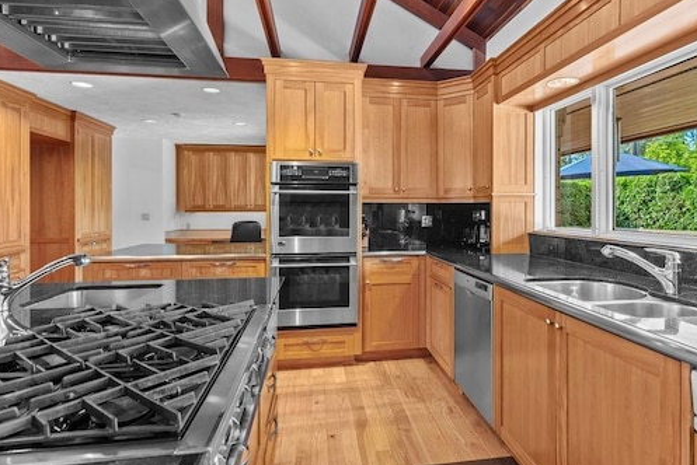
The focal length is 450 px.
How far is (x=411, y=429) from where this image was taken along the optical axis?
8.25ft

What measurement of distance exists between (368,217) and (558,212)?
65.5 inches

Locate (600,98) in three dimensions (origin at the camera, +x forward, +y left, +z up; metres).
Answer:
(2.55, -1.53, 0.81)

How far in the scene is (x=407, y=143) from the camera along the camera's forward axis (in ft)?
12.4

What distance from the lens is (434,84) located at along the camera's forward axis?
375 cm

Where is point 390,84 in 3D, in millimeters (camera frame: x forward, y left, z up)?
(3740, -363, 1258)

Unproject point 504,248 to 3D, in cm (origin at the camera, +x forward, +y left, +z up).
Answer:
(324, -117, -12)

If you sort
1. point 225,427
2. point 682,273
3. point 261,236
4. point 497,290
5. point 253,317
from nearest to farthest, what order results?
point 225,427
point 253,317
point 682,273
point 497,290
point 261,236

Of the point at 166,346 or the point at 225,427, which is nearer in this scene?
the point at 225,427

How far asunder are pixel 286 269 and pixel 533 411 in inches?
83.2

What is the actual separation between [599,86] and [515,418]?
1951 mm

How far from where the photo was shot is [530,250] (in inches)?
127

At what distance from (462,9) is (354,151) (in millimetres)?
1343

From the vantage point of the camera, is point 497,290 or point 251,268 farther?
point 251,268

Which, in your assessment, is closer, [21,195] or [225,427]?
[225,427]

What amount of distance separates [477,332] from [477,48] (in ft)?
8.62

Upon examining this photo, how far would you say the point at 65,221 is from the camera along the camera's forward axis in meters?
5.23

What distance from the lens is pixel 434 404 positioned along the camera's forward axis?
111 inches

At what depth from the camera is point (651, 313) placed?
170cm

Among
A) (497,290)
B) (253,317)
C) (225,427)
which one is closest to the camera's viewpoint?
(225,427)

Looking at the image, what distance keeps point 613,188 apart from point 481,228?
47.5 inches

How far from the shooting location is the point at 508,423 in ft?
6.95

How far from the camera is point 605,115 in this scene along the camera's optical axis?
8.37 feet
